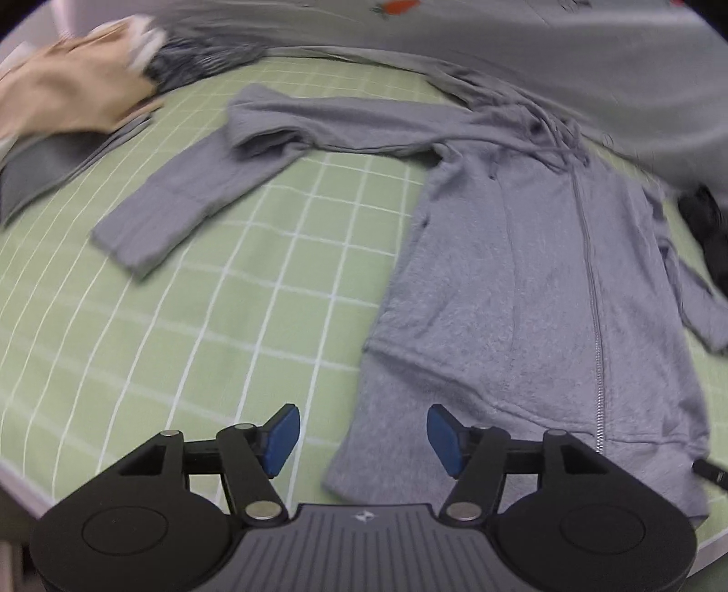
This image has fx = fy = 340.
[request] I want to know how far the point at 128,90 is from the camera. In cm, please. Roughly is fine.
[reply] 25 centimeters.
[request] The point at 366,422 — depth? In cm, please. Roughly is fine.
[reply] 18 centimeters.
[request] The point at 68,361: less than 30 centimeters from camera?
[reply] Yes.
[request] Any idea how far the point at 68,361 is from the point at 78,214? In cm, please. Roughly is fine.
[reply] 16 centimeters.
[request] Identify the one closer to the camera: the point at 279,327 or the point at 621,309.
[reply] The point at 279,327.
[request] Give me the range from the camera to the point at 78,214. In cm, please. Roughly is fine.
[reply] 22 centimeters.
